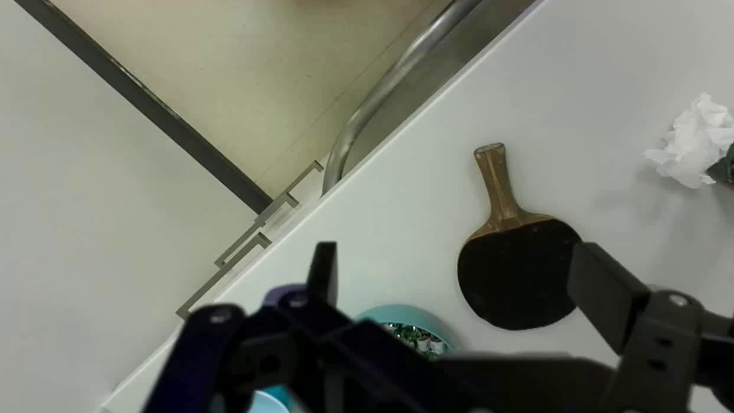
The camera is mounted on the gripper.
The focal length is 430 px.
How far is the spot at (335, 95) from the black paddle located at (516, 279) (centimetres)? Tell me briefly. That's roughly 102 centimeters.
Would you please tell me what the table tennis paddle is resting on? The paddle is resting on a white surface.
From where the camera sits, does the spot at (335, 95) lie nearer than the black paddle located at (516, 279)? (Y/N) N
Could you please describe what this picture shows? A robot's gripper is held above a white surface with a table tennis paddle, a crumpled white item and a light blue round container on it.
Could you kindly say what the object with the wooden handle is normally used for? It is normally used for hitting the ball in table tennis.
